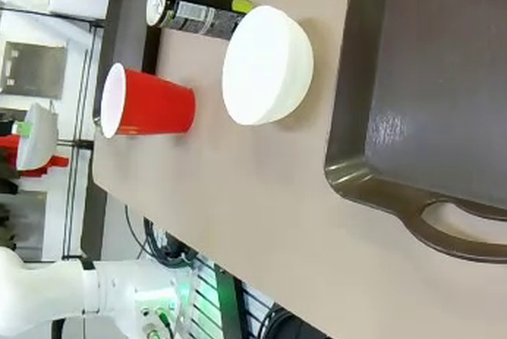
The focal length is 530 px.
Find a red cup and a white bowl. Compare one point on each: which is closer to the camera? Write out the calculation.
Red cup: at (142, 103), depth ≈ 65.0 cm
White bowl: at (270, 55), depth ≈ 45.8 cm
Comparison: 45.8 < 65.0
Answer: white bowl
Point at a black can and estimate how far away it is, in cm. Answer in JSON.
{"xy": [179, 6], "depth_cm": 52.5}
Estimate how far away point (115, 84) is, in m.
0.670
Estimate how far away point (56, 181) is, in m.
4.149
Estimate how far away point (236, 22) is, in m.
0.564
